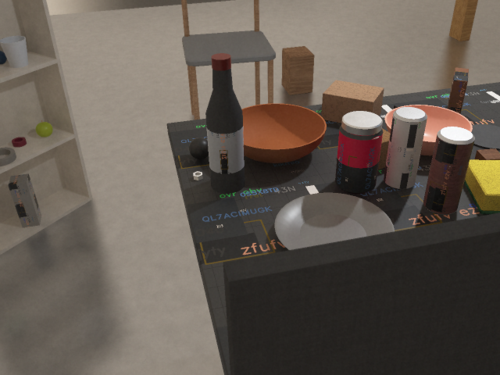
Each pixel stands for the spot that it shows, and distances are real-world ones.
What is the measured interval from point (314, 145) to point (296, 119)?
5.49 inches

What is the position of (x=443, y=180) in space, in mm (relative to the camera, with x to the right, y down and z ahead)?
(294, -11, 772)

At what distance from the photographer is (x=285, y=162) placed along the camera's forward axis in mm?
925

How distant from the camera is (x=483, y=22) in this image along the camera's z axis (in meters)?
4.40

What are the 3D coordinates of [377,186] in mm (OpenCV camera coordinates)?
(222, -2, 882)

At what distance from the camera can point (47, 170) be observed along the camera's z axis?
7.283ft

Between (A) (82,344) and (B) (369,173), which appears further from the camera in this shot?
(A) (82,344)

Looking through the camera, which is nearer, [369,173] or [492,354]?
[492,354]

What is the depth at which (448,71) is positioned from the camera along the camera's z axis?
11.352ft

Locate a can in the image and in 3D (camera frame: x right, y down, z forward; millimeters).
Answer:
(448, 169), at (296, -26, 760)

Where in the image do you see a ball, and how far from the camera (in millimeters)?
[198, 148], 945 millimeters

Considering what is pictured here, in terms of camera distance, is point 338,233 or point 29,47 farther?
point 29,47

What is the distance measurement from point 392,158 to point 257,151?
230mm

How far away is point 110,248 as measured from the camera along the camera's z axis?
1.99 m

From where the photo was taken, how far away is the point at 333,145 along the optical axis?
3.301ft

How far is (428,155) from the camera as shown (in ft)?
3.11

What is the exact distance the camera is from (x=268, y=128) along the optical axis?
1042 mm

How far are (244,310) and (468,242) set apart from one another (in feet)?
0.56

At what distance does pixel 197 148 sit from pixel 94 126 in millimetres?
2094
